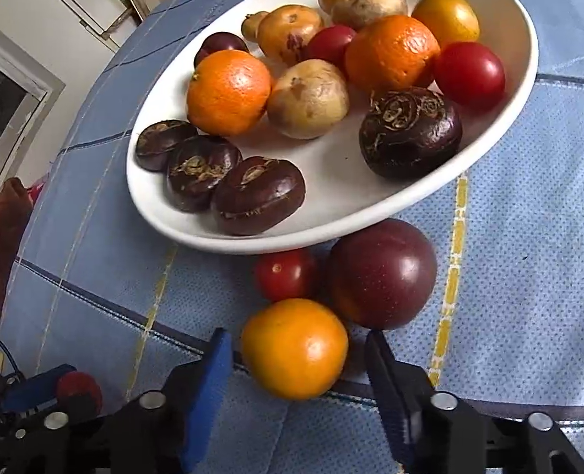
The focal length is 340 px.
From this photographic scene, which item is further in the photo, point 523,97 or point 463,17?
point 463,17

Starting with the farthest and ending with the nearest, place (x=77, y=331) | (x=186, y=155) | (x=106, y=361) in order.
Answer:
(x=77, y=331)
(x=106, y=361)
(x=186, y=155)

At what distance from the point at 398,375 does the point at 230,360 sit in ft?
0.190

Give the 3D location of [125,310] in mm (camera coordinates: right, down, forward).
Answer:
(-110, 47, 202)

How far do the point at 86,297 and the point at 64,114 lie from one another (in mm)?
1233

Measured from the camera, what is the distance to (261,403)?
0.444 ft

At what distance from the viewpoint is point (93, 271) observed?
0.241 metres

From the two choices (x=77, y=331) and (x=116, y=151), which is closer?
(x=77, y=331)

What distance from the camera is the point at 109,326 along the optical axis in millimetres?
205

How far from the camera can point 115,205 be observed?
0.859 feet

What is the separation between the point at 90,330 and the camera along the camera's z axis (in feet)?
0.706

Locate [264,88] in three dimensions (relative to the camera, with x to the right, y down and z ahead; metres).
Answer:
(-0.013, -0.072, 0.154)

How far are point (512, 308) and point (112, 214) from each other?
0.283 meters

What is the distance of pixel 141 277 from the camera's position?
20.6 cm

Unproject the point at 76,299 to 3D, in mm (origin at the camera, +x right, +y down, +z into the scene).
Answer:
(-181, 51, 240)

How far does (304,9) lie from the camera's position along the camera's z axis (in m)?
0.178

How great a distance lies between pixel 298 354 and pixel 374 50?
0.415 ft

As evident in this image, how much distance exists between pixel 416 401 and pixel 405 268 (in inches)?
1.68

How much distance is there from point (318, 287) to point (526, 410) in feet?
0.309

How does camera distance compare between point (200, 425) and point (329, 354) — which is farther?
point (329, 354)

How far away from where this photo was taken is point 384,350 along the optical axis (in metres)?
0.098

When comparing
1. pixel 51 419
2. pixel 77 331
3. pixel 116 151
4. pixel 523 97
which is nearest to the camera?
pixel 51 419

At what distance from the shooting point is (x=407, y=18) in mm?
125
